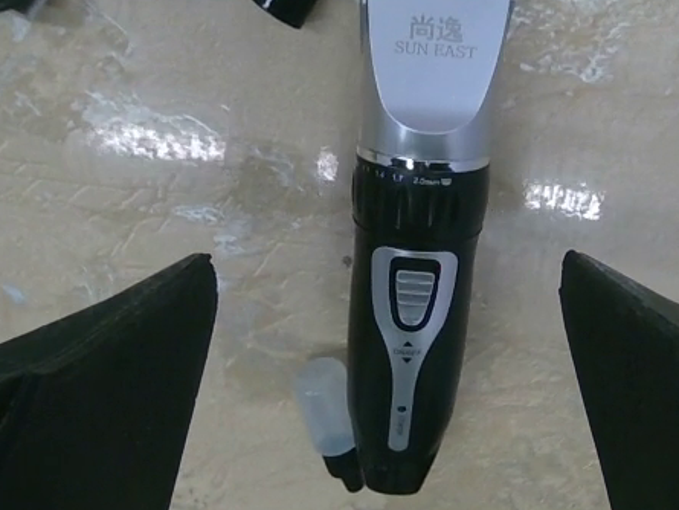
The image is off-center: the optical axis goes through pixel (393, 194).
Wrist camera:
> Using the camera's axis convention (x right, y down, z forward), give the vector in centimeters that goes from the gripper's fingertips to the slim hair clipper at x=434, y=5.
[1.2, -6.8, 1.1]
